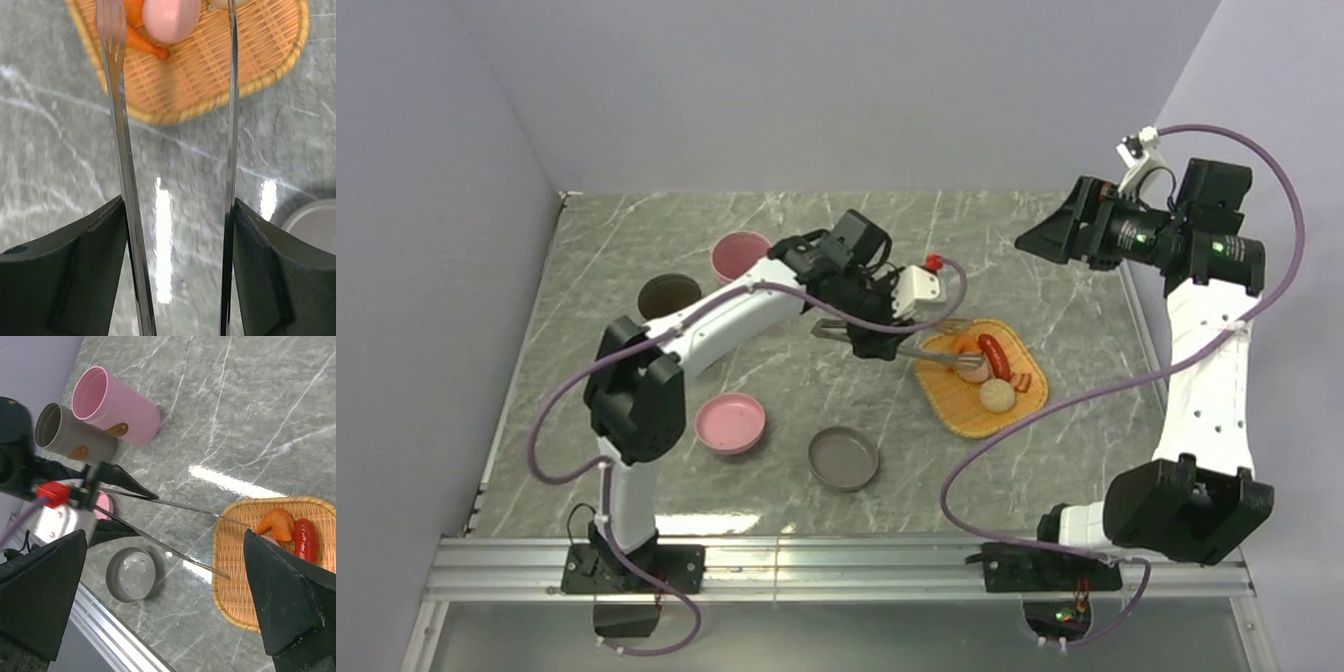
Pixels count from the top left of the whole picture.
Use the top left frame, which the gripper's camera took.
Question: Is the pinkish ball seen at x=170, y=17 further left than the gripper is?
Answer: Yep.

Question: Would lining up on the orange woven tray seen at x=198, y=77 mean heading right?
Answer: Yep.

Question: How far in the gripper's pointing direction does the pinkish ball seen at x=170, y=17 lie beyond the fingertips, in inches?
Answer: Something like 6.3 in.

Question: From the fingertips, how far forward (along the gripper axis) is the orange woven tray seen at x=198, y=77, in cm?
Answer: 15.0 cm ahead.

